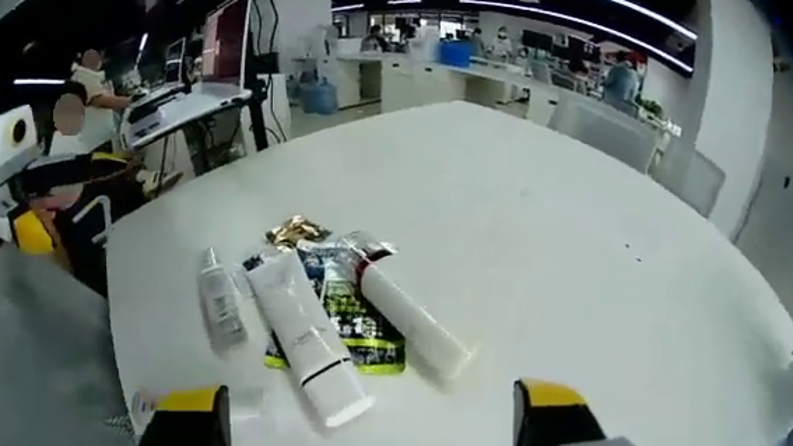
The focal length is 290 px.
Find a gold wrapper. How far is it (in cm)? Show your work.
Pixel: (284, 235)
Edge pixels: (268, 239), (319, 225)
Span in the image = √((319 - 268)² + (239 - 225)²) = 53 px
Physical span ≈ 6.7 cm
Depth = focal length × physical span / span in the image = 290 × 6.7 / 53 = 36.7 cm
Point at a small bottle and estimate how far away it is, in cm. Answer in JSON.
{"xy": [216, 287], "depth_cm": 25.3}
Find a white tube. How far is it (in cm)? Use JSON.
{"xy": [319, 360], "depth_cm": 19.8}
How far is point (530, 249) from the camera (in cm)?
33.1
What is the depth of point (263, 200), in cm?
42.5
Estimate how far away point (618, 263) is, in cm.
30.7
